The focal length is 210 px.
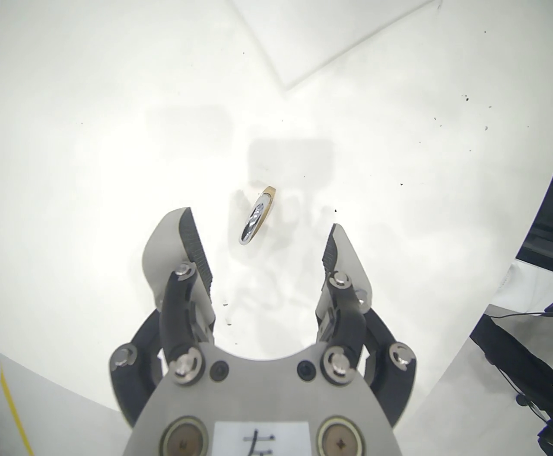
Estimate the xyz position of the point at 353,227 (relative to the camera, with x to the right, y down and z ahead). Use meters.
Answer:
(0.076, -0.001, 0.186)

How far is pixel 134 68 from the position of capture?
0.537ft

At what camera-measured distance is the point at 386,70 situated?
0.152 m

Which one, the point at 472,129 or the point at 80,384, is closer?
the point at 472,129

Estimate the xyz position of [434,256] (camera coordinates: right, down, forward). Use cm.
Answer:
(15.7, 2.6, 18.8)

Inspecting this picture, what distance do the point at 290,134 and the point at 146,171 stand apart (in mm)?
134

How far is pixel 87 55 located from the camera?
163 mm

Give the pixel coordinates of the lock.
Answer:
[257,215]

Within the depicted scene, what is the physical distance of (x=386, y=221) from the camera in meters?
0.182

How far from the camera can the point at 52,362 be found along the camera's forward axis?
26.0cm

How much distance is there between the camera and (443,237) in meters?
0.183

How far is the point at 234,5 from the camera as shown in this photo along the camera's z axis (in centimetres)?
14.7

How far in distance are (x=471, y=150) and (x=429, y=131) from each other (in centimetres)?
4.2

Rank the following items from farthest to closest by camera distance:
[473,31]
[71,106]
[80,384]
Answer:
1. [80,384]
2. [71,106]
3. [473,31]

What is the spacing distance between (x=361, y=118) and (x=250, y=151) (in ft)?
0.308

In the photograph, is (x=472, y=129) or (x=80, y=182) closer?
(x=472, y=129)

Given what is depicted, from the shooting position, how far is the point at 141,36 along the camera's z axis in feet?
0.515

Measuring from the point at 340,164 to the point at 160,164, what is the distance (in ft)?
0.520
